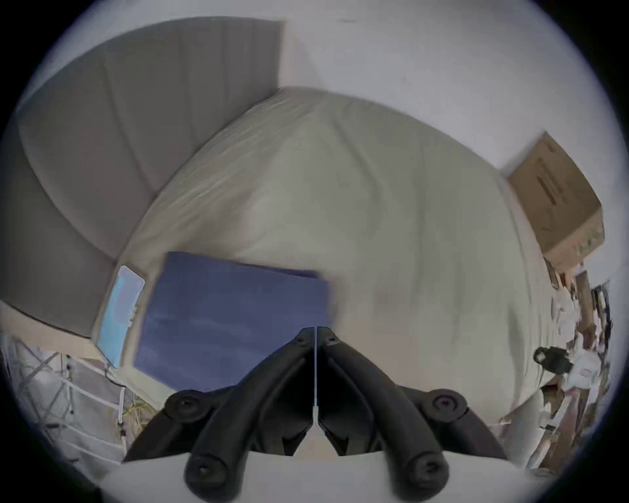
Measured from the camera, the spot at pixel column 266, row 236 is 28.4 cm away.
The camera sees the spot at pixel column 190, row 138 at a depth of 34.4 cm.
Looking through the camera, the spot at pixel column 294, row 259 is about 27.3 cm away.
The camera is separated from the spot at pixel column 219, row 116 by 40.8 cm.
